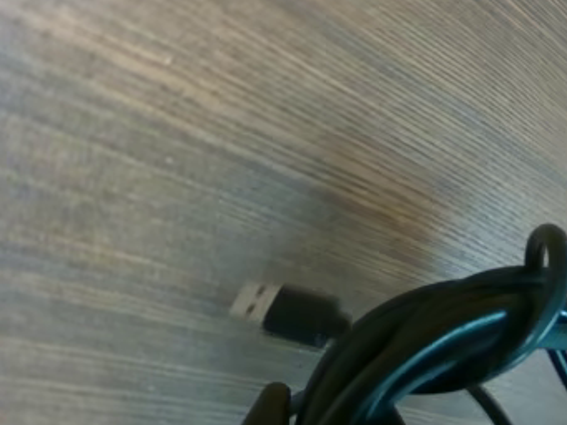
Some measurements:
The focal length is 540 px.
the spot at (x=255, y=341) distance from viewpoint: 8.3 in
distance from the spot at (x=551, y=146) to the spot at (x=62, y=4): 8.9 in
the spot at (x=306, y=128) camera distance: 8.0 in
farther from lens, the spot at (x=551, y=146) or the spot at (x=87, y=30): the spot at (x=551, y=146)
closest to lens, the spot at (x=62, y=4) or the spot at (x=296, y=191): the spot at (x=62, y=4)
